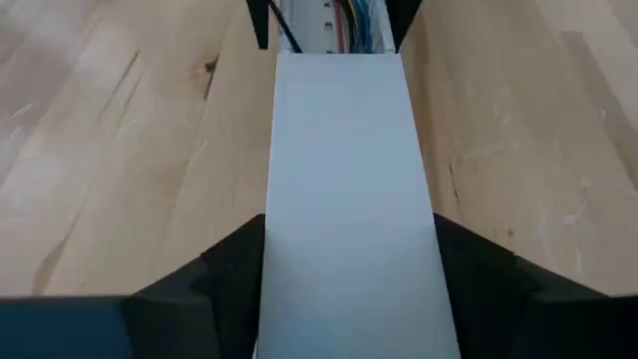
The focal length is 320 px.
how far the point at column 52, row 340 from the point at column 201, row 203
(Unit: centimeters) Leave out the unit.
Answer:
11.5
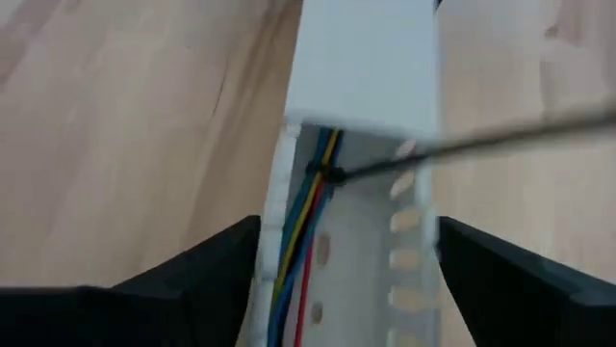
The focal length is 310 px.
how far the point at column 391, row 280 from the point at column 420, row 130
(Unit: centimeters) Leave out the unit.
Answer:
6.6
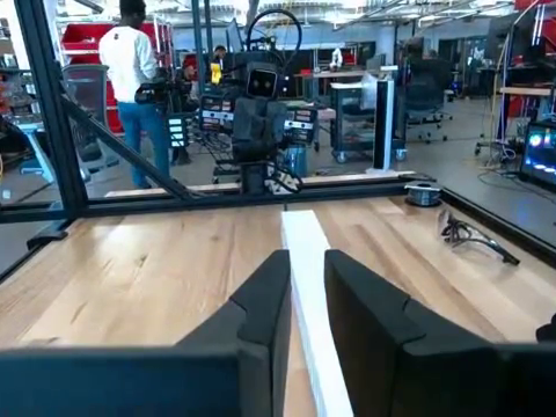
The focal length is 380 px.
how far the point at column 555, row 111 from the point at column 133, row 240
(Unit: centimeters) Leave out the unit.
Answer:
341.4
